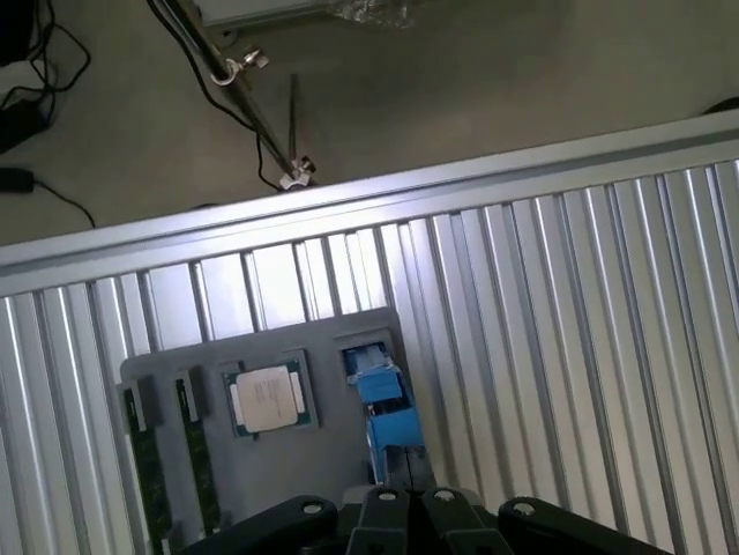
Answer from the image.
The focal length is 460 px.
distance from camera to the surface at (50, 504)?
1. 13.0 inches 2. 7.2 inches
1.

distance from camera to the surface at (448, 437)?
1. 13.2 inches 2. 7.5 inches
1.

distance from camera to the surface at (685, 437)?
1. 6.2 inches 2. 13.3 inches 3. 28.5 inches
2.

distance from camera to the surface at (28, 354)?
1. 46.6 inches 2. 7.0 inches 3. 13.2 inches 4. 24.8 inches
3.

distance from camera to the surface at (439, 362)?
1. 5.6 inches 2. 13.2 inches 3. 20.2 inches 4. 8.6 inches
2.

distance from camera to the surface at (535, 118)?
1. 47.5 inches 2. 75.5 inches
1.

